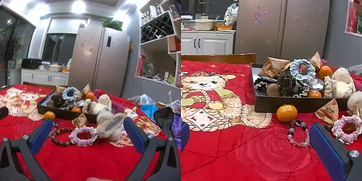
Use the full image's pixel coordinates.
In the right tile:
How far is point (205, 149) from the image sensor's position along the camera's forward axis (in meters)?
0.19

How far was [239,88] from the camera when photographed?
381 millimetres

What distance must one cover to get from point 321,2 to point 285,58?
697 millimetres

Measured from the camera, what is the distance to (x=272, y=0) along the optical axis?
3.682 feet

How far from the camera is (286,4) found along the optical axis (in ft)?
3.80

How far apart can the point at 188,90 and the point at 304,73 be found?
0.976ft

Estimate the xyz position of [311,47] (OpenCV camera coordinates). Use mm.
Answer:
(415, -426, 1383)

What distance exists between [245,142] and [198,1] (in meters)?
2.27

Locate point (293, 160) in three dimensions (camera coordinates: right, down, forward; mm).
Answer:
(37, 106, 201)

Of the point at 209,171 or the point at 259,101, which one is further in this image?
the point at 259,101

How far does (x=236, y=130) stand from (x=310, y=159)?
134 millimetres

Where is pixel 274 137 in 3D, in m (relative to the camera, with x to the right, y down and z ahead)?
(0.008, 0.081, 0.242)

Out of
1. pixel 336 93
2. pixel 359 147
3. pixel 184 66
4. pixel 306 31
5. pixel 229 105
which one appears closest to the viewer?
pixel 359 147

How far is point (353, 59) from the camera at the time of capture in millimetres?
1083

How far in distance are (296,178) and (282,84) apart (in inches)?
7.72

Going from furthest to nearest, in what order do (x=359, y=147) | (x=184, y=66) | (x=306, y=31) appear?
(x=306, y=31) > (x=184, y=66) > (x=359, y=147)

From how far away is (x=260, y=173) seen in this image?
0.17 metres

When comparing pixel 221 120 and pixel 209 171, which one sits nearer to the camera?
pixel 209 171

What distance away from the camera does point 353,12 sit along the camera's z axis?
0.99 metres

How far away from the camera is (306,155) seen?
0.700ft

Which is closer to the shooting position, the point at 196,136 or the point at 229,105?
the point at 196,136

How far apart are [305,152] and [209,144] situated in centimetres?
15.2

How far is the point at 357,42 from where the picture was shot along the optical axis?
3.293 ft
